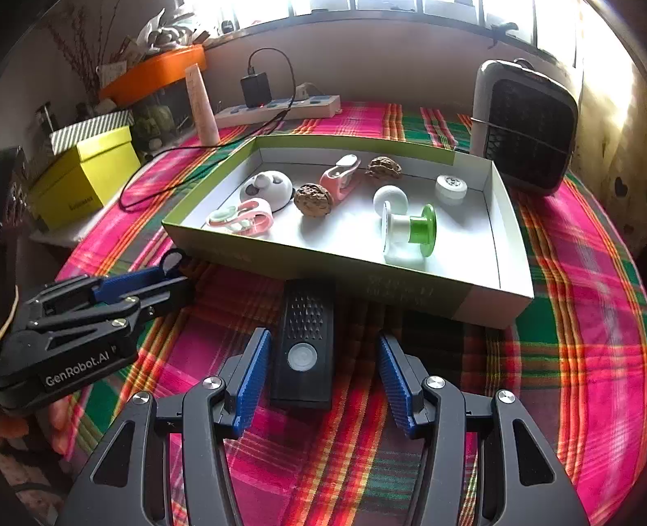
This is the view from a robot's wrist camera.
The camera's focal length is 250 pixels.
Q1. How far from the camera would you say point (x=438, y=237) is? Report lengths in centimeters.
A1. 16.6

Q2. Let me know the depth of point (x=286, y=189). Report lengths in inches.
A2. 7.9

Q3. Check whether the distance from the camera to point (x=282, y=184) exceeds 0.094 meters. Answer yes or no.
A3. Yes.

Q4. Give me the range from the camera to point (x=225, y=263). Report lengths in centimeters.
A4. 16.5

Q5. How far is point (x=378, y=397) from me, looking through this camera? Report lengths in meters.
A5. 0.106

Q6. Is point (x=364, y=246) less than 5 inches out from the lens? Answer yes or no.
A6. No.

